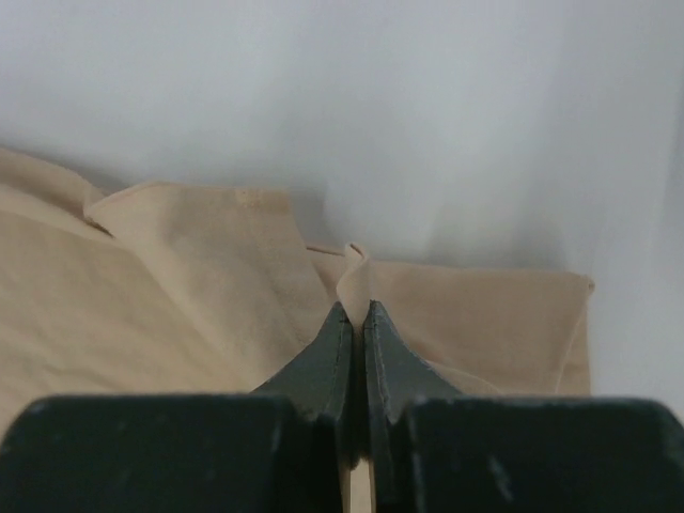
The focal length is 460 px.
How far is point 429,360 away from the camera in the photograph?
0.229 metres

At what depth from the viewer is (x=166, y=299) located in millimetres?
236

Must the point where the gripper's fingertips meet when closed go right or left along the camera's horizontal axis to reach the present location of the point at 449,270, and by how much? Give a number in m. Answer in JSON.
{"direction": "right", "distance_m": 0.047}

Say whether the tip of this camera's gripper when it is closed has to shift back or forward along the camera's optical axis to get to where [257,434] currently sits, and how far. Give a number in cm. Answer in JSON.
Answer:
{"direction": "back", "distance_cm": 11.6}

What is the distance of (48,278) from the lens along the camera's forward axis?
23.9 centimetres

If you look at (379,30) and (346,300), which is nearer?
(346,300)

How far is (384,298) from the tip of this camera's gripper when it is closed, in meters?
0.082

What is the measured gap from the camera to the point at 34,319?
0.785 feet

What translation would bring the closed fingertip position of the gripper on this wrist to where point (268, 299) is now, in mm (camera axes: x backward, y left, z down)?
(-69, 40, 3)

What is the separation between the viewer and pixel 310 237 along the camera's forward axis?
0.241 meters

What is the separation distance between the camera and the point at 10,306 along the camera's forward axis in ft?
0.788

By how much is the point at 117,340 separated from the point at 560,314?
223mm

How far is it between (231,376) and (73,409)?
0.683 ft

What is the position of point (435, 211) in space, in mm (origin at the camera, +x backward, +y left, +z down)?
(-240, -49, -24)

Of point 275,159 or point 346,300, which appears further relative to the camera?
point 275,159

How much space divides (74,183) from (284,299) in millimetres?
120

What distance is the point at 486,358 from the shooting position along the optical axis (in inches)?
8.95

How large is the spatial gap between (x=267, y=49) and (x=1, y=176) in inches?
5.80

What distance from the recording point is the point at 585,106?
24.1cm

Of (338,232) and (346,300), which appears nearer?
(346,300)

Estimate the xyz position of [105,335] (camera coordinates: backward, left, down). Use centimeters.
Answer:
(-23.8, 11.9, 4.0)

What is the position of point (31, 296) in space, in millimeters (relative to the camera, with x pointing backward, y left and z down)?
(-239, 157, 20)

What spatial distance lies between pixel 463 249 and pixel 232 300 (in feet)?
0.390

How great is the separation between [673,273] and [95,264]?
30.2 centimetres

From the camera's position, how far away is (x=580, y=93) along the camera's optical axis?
0.242m
